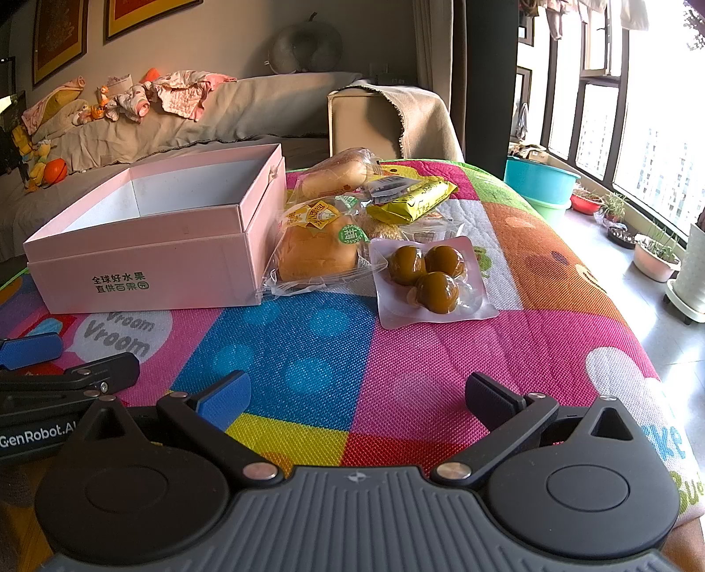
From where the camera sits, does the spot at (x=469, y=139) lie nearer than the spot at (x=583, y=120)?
Yes.

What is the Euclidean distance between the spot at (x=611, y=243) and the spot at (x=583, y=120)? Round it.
162 cm.

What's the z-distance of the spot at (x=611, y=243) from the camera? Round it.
160 cm.

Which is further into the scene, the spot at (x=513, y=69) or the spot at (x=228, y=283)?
The spot at (x=513, y=69).

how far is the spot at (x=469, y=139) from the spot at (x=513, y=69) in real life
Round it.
36 cm.

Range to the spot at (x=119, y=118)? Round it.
110 cm.

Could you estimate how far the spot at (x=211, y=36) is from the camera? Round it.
108 cm.

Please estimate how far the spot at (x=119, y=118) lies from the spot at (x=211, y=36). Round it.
59 cm.

